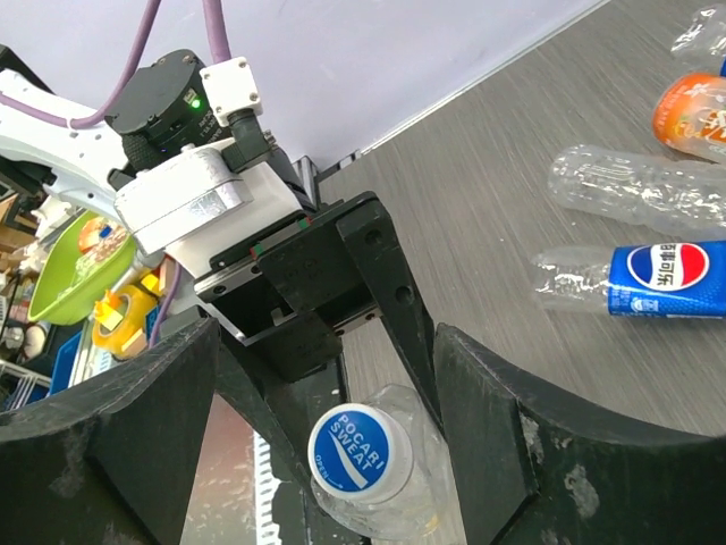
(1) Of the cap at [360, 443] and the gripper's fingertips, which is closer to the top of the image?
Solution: The gripper's fingertips are nearer the top of the image than the cap at [360, 443].
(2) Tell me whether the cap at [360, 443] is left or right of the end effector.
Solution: Easy: right.
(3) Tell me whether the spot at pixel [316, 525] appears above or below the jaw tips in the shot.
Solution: In the shot, the spot at pixel [316, 525] is below the jaw tips.
